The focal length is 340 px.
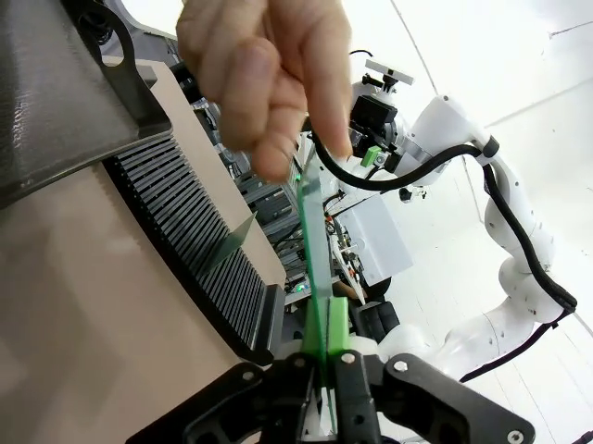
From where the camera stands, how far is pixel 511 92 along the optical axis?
3314 millimetres

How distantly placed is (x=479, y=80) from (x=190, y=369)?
417.2 cm

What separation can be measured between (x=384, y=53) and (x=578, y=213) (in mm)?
3405

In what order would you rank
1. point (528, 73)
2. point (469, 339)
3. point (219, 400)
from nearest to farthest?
point (219, 400) → point (469, 339) → point (528, 73)

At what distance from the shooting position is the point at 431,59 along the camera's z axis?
322.5 cm

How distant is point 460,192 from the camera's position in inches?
151.39

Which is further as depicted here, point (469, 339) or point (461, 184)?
point (461, 184)

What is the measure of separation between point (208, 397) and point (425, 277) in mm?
4329

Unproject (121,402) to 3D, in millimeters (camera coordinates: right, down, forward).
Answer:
(-156, 157, 243)

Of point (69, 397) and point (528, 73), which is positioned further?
point (528, 73)

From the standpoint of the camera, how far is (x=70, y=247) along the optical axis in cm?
27.0

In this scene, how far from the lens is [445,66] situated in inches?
128.08

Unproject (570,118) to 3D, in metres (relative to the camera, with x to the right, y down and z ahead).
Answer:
(3.757, -1.486, 3.330)

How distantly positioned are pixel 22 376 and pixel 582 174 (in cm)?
584.1

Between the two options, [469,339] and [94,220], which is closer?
[94,220]

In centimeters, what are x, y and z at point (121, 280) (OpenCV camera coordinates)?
(-18.4, 5.7, 32.0)

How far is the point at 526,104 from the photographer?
11.027 feet

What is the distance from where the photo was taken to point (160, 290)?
375mm

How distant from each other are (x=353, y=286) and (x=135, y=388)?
2630 mm

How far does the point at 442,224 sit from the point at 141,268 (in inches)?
166.76

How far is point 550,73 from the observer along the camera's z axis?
3.05 m

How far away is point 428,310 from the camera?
3675 mm

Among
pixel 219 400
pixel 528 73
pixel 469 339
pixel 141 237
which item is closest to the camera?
pixel 219 400
